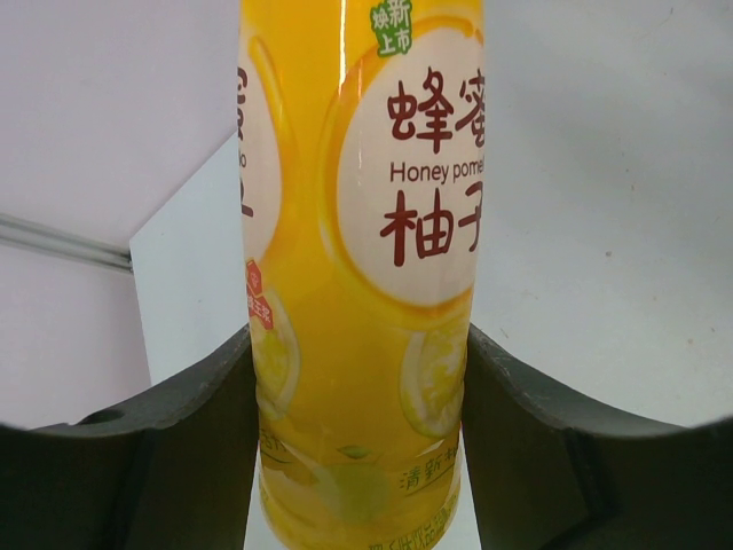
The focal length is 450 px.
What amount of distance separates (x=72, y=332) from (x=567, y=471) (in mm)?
750

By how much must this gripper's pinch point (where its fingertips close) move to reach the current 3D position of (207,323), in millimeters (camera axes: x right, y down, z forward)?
(-218, 43, 453)

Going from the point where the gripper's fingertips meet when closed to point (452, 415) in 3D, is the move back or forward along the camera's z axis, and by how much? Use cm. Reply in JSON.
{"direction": "back", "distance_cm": 3.7}

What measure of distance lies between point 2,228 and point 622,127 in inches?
30.87

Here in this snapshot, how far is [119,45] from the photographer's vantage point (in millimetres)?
516

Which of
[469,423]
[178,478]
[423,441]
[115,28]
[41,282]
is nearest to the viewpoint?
[178,478]

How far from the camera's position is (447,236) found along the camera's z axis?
9.1 cm

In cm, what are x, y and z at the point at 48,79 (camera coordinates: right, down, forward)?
(-37.6, -23.2, 51.8)

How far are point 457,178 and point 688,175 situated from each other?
0.340 meters

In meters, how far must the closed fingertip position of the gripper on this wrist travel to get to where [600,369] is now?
0.266

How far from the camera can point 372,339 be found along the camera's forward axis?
0.303ft

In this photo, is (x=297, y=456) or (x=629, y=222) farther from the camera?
(x=629, y=222)

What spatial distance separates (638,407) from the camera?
322 millimetres

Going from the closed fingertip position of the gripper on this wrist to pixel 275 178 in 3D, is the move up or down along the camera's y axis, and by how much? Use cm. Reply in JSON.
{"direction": "up", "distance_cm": 3.7}

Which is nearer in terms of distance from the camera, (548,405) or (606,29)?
(548,405)

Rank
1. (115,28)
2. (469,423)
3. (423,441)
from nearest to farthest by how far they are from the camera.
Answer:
(423,441) < (469,423) < (115,28)

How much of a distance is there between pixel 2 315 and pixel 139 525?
0.693m

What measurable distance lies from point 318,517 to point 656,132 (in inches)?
15.27

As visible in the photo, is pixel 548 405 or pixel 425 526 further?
pixel 425 526

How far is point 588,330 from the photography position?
1.152 ft

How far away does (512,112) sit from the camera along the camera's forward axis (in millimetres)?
429

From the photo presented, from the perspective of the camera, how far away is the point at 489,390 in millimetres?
104

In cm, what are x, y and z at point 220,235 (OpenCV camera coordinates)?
(-21.1, -6.1, 62.9)

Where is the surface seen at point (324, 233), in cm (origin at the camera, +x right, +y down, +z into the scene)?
(-0.9, -0.9, 8.6)

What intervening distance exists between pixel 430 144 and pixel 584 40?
16.45 inches

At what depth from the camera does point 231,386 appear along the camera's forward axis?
0.328 ft

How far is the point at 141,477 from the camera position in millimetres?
61
